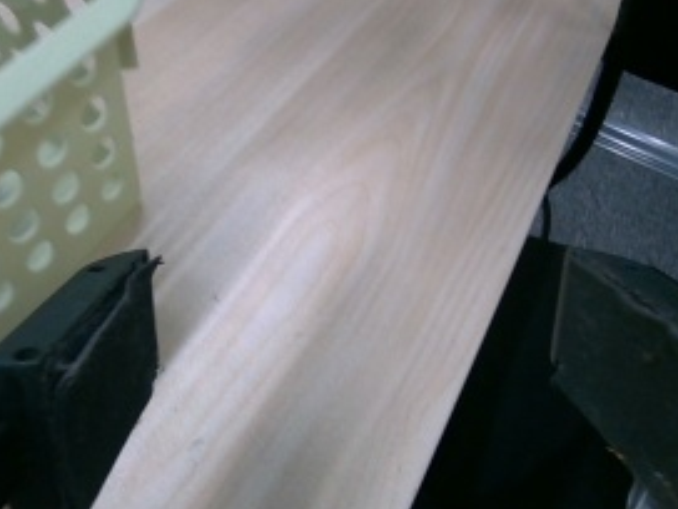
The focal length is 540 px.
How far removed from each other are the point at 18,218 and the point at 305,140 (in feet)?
0.38

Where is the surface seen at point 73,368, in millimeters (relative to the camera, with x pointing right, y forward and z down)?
(-31, 61, 13)

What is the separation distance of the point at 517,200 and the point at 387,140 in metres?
0.06

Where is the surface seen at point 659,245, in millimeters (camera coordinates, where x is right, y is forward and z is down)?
(610, 1057, -17)

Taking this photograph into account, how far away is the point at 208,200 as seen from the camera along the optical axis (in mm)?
192

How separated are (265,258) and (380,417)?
0.209 ft

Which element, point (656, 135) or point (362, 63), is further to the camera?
point (656, 135)

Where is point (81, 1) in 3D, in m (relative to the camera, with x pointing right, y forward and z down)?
(-0.068, 0.136, -0.066)

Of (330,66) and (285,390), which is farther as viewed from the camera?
(330,66)

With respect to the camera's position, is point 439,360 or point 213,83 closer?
point 439,360

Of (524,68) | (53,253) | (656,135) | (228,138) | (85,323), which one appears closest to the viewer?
(85,323)

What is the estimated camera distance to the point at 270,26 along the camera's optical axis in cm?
25.2

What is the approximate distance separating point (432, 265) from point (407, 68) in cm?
10.7

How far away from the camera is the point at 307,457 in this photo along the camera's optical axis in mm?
152

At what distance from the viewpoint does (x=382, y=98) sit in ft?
0.78

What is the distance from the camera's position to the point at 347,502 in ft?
0.48

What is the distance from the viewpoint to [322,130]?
22.1 cm

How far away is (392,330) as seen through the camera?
17.8 cm

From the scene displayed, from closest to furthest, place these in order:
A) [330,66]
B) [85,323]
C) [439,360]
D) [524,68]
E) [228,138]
1. [85,323]
2. [439,360]
3. [228,138]
4. [330,66]
5. [524,68]

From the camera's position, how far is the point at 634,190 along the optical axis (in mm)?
1123

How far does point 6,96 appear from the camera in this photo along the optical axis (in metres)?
0.10

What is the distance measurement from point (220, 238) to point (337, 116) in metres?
0.08
